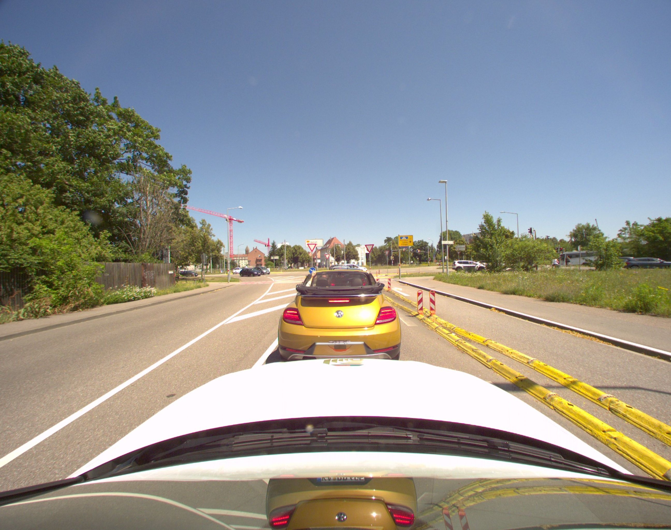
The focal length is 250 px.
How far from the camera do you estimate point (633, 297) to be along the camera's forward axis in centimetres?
651

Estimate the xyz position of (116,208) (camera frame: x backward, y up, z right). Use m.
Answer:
(-17.03, 3.70, -15.15)

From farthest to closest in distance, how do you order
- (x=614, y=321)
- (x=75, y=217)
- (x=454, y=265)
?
(x=454, y=265)
(x=75, y=217)
(x=614, y=321)

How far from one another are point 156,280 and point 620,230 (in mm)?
72343

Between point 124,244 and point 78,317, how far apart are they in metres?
10.4

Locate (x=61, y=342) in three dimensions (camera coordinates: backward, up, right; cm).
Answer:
(-586, -181, -651)

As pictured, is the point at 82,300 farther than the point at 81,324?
Yes

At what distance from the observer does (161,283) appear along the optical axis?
16925 mm

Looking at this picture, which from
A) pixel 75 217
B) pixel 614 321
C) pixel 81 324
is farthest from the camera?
pixel 75 217

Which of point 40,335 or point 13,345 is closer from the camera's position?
point 13,345

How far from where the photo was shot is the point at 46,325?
738cm

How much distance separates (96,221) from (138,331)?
15.0 metres

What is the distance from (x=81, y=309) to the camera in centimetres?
1023

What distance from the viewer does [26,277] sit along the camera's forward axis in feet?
30.0

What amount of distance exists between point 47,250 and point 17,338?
698cm

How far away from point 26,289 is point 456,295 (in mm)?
16705

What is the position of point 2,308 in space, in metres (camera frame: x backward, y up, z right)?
(-8.25, -1.47, -11.09)

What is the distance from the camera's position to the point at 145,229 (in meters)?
17.3

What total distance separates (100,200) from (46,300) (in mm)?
9058

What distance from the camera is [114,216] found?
1732 cm

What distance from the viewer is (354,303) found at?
3514mm

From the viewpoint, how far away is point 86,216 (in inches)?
611

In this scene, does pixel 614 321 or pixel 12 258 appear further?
pixel 12 258
